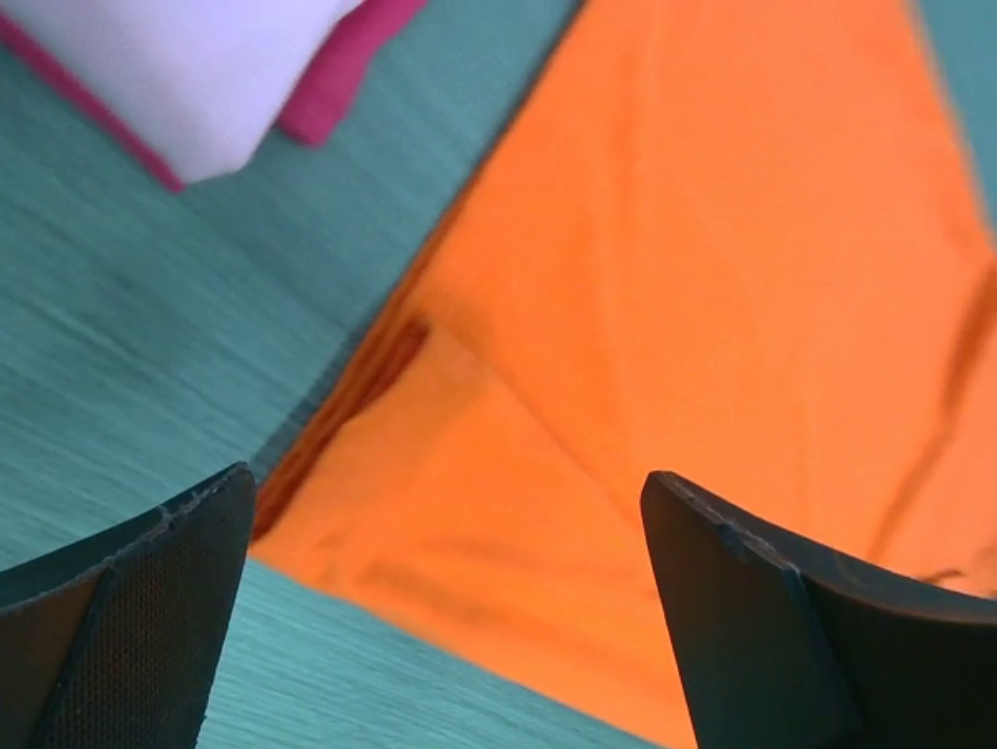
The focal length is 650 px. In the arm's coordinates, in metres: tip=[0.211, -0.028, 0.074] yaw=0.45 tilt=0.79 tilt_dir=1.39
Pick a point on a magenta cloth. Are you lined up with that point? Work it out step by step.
Magenta cloth: pixel (322, 100)
Spot straight below the gripper: (348, 412)
Gap right in the image ≈ -0.010 m
Gap up in the image ≈ 0.087 m
Image right, in the arm's axes = (cos(yaw), sin(yaw)) = (cos(0.45), sin(0.45)) = (0.900, 0.435)
Image up, in the arm's axes = (-sin(yaw), cos(yaw)) = (-0.435, 0.900)
Move = gap right · image right + gap up · image up = -0.010 · (0.900, 0.435) + 0.087 · (-0.435, 0.900) = (-0.047, 0.074) m
Goal = tip + move = (0.211, -0.028) + (-0.047, 0.074) = (0.164, 0.046) m
Length of the move = √((-0.047)² + 0.074²) = 0.088 m
Lined up (within 0.02 m)? 0.088 ≥ 0.02, so no
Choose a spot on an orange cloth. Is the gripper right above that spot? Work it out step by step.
Orange cloth: pixel (711, 265)
Spot straight below the gripper: (348, 412)
Gap right in the image ≈ 0.160 m
Gap up in the image ≈ 0.040 m
Image right, in the arm's axes = (cos(yaw), sin(yaw)) = (cos(0.45), sin(0.45)) = (0.900, 0.435)
Image up, in the arm's axes = (-sin(yaw), cos(yaw)) = (-0.435, 0.900)
Move = gap right · image right + gap up · image up = 0.160 · (0.900, 0.435) + 0.040 · (-0.435, 0.900) = (0.127, 0.106) m
Goal = tip + move = (0.211, -0.028) + (0.127, 0.106) = (0.338, 0.078) m
Length of the move = √(0.127² + 0.106²) = 0.165 m
Lined up (within 0.02 m)? 0.165 ≥ 0.02, so no
